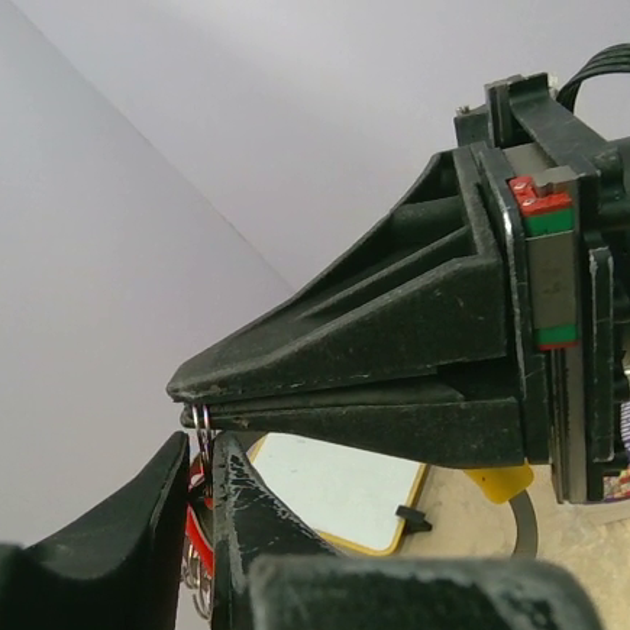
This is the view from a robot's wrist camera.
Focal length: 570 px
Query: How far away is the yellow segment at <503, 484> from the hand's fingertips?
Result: 0.077 m
